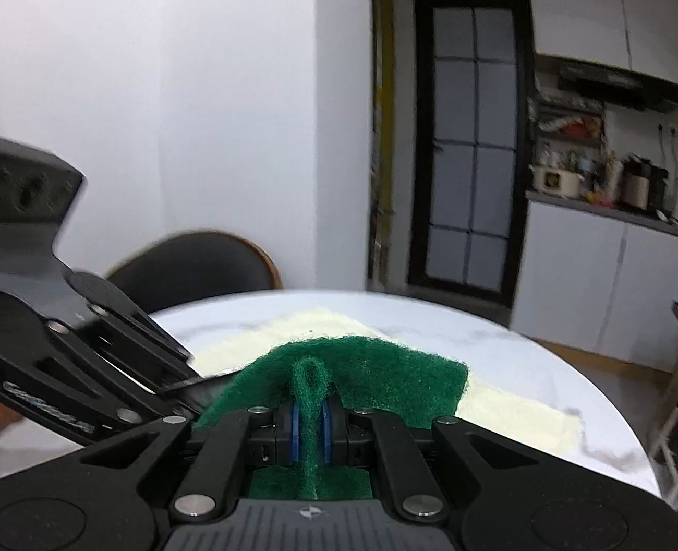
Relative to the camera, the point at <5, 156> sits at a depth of 12.7 centimeters.
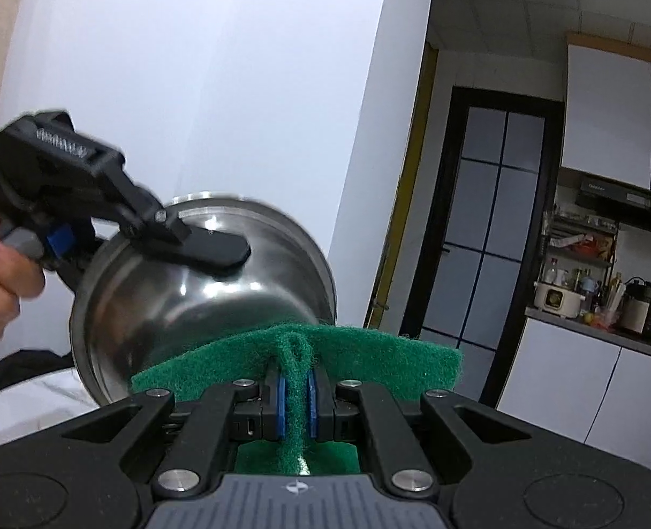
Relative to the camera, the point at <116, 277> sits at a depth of 15.8 centimeters.
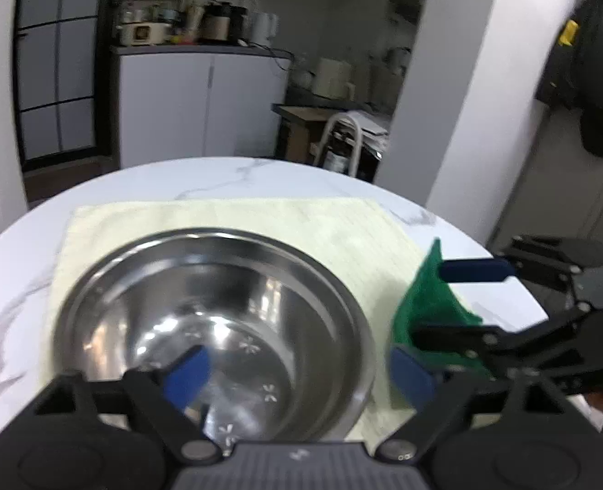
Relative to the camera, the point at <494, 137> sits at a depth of 112.1 centimeters.
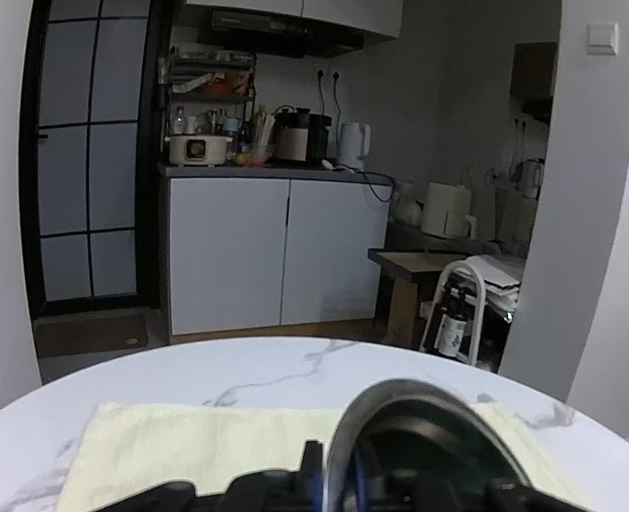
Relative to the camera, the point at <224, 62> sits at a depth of 193.1 centimeters.
